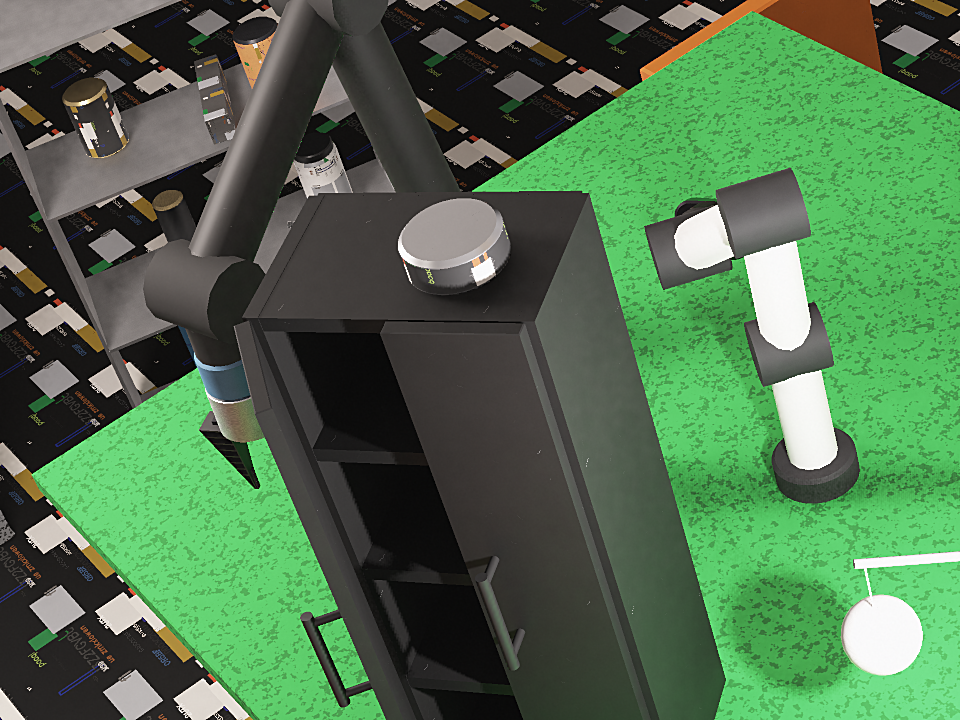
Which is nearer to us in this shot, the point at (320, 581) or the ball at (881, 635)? the ball at (881, 635)
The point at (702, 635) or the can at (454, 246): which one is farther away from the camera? the point at (702, 635)
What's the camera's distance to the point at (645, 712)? about 205 cm
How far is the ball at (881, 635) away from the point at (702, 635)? about 30 cm
